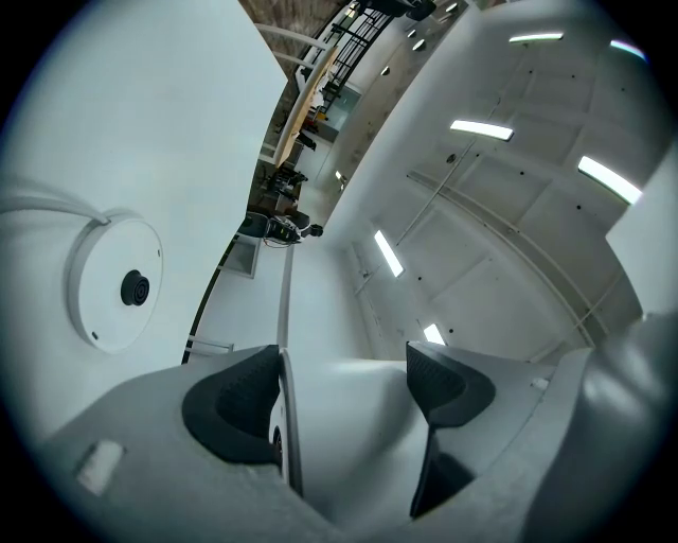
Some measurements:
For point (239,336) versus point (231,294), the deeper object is point (231,294).
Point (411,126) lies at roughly 8 ft from the camera.
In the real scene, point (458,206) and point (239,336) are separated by 13 ft, point to point.
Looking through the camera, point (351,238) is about 14 ft away.
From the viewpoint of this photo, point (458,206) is 7 ft away.
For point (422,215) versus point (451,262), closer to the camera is point (451,262).
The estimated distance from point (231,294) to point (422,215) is 12 ft.
